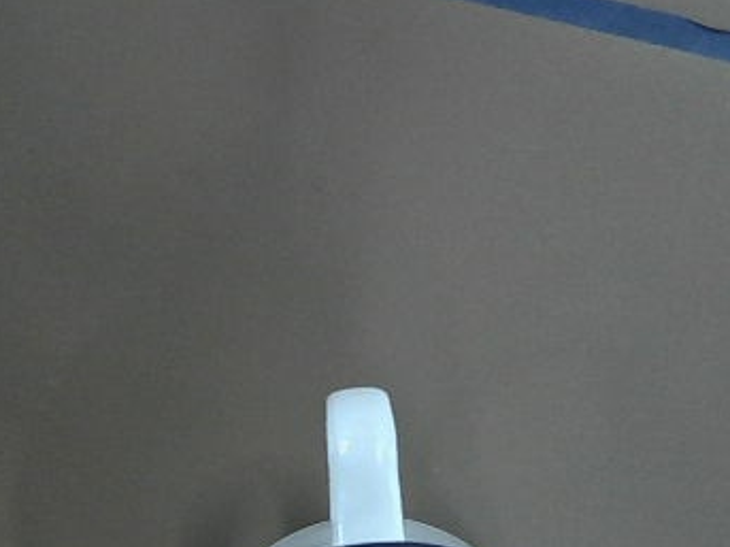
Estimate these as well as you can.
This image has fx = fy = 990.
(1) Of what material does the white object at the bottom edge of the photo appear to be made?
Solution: Apparently glazed ceramic
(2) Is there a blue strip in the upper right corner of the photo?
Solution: Yes, there is.
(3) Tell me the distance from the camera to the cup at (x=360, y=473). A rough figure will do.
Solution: 20cm
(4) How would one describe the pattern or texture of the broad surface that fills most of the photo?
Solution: The surface is plain and matte, with no bold pattern.
